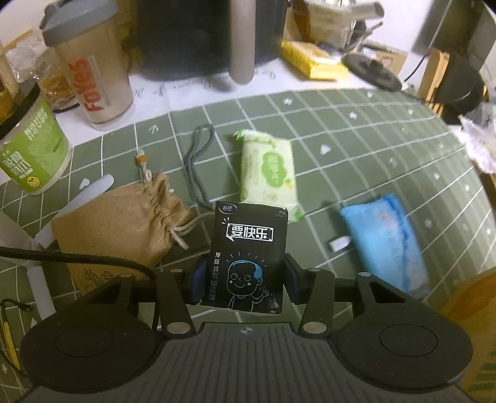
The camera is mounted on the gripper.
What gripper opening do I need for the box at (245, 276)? 0.047 metres
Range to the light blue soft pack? 0.197 metres
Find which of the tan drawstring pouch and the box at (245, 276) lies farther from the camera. The tan drawstring pouch
